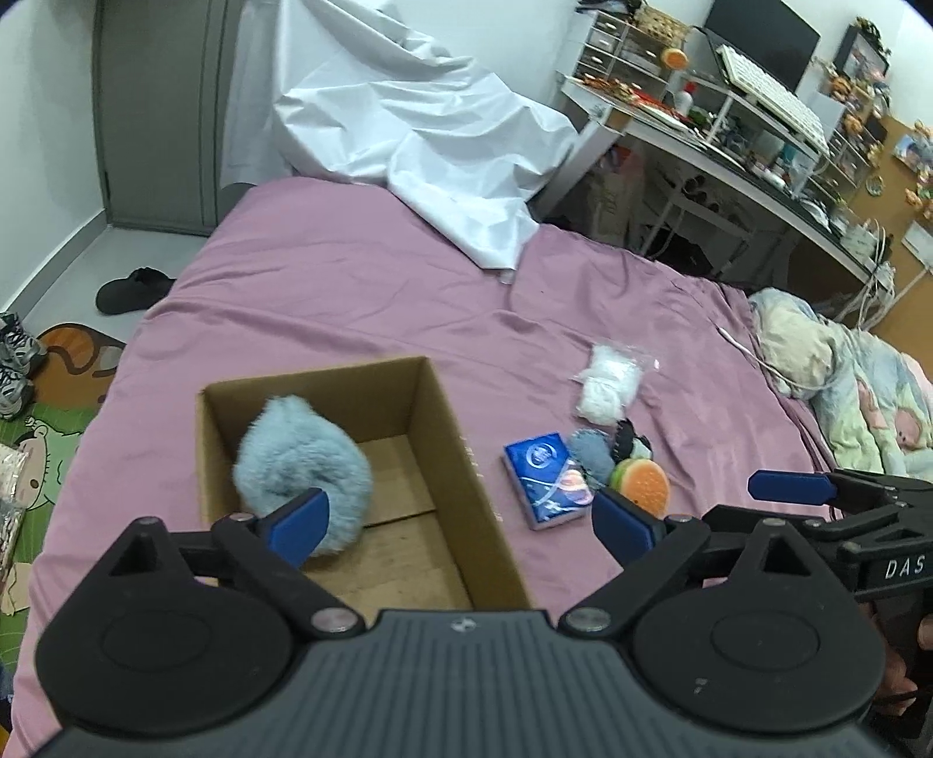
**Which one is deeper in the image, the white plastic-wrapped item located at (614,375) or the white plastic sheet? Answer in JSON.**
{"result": "white plastic sheet"}

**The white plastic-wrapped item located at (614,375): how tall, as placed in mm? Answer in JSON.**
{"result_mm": 40}

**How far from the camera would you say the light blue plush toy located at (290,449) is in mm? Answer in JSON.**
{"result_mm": 237}

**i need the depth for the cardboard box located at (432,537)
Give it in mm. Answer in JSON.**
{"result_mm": 312}

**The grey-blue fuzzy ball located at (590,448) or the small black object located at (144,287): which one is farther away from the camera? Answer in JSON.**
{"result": "small black object"}

